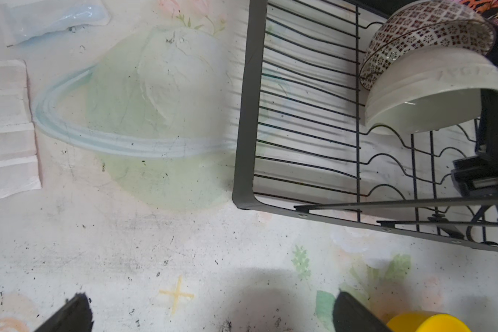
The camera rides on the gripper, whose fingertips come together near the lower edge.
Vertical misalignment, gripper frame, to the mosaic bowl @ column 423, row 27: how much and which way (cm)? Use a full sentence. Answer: Relative to where the jaws point in the wrist view, the mosaic bowl @ column 423, row 27 is 9.4 cm up.
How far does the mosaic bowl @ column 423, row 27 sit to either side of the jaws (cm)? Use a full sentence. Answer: The left/right gap between the gripper fingers and the mosaic bowl @ column 423, row 27 measures 21.0 cm right.
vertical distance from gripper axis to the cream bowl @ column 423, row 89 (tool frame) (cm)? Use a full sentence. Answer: Measured in the wrist cam image, the cream bowl @ column 423, row 89's vertical distance from the end effector's aim line is 4.5 cm up.
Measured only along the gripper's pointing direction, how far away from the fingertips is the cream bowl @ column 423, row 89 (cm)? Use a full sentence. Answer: Along the gripper's pointing direction, the cream bowl @ column 423, row 89 lies ahead of the fingertips by 17.5 cm.
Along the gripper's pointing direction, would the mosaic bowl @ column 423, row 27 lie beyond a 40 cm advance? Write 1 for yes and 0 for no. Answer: 0
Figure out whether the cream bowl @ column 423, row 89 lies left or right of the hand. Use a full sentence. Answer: Relative to my fingers, the cream bowl @ column 423, row 89 is on my right.
